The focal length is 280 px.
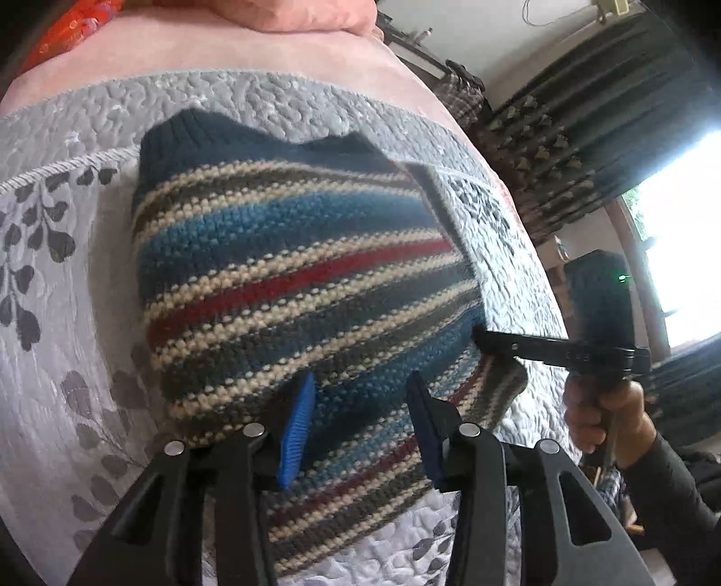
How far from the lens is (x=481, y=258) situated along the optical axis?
0.334 m

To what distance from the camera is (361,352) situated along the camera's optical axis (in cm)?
14.5

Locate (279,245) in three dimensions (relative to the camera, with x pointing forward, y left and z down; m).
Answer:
(0.123, 0.038, -0.028)

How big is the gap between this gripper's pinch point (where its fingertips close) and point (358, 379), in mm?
10

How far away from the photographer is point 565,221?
5.154 feet

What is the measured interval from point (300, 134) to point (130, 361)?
250mm

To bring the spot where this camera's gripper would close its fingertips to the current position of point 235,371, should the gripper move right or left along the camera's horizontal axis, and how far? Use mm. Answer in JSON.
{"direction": "left", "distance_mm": 49}

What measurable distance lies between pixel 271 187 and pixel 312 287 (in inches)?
2.23

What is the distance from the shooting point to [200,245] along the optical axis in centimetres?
9.8

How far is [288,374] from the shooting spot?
4.51 inches

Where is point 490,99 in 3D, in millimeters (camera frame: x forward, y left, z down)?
(1645, -1078, -1731)

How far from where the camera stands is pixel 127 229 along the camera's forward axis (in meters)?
0.120

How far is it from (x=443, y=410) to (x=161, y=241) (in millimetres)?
128

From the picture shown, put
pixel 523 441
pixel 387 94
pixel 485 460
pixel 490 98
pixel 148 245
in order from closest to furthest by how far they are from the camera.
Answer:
pixel 485 460
pixel 148 245
pixel 523 441
pixel 387 94
pixel 490 98

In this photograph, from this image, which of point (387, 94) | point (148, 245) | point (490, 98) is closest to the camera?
point (148, 245)

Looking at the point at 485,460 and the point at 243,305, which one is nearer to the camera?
the point at 485,460

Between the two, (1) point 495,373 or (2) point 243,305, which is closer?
(2) point 243,305

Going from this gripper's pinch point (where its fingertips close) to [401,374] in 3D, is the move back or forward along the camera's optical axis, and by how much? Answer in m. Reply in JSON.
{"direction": "forward", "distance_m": 0.030}

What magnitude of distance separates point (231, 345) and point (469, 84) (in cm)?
212.5

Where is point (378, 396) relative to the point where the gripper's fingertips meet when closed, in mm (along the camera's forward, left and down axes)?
(15, -10, 14)

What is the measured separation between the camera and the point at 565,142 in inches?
54.08

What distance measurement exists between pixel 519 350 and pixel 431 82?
167.8 centimetres

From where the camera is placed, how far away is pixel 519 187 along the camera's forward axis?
70.51 inches

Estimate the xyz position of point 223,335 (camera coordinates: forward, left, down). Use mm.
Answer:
(99, 54, 11)

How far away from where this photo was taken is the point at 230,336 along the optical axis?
100mm

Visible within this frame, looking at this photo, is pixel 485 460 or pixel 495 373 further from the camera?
pixel 495 373

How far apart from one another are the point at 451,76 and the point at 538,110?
83.6 cm
